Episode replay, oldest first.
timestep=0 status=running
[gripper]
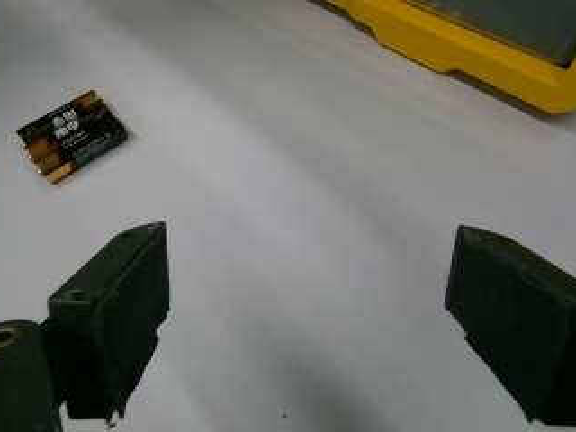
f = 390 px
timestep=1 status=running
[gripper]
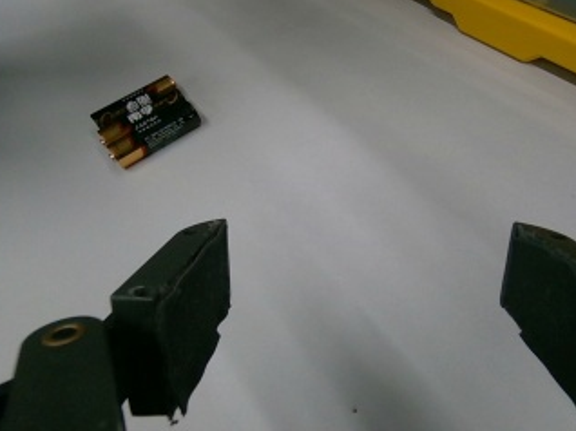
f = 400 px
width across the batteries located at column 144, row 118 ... 5.0 cm
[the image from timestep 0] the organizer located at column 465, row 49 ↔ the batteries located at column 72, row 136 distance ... 22.5 cm
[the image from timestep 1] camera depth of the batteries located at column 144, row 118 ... 21.6 cm
